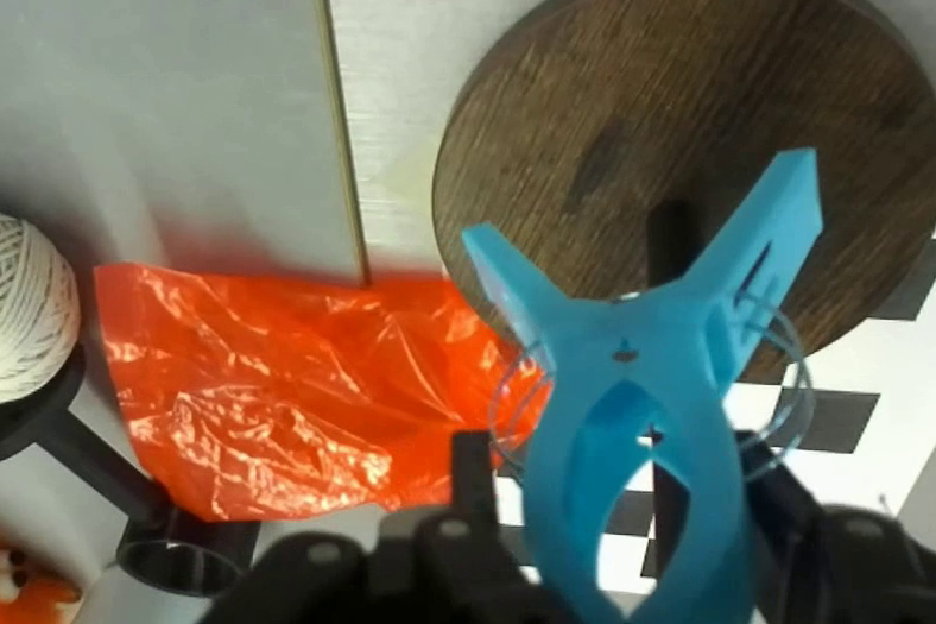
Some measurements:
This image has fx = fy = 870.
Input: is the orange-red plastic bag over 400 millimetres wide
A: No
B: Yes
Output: A: No
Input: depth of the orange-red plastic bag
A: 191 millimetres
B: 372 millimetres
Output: B: 372 millimetres
